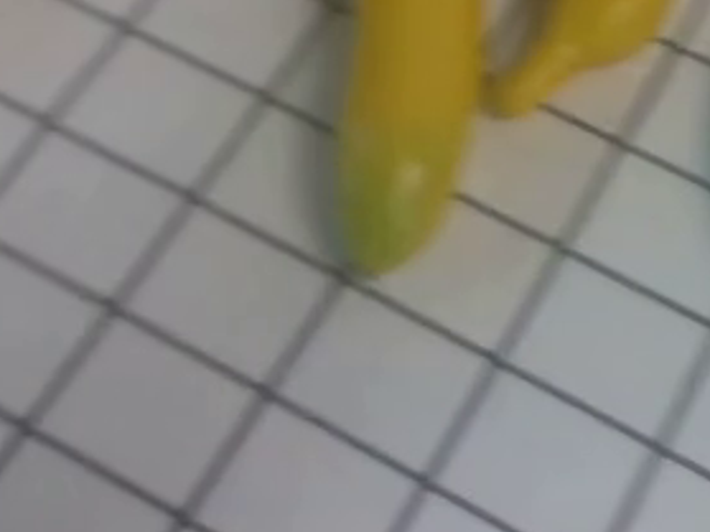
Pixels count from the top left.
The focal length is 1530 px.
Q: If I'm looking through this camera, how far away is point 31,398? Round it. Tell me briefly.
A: About 0.40 m from the camera.
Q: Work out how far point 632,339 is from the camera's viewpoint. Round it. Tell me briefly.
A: Maybe 0.40 m.
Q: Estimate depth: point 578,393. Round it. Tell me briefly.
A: Estimated at 0.40 m.
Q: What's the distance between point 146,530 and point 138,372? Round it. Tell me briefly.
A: Estimated: 0.04 m.
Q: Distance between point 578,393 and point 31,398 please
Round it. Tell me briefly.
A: That's roughly 0.14 m.
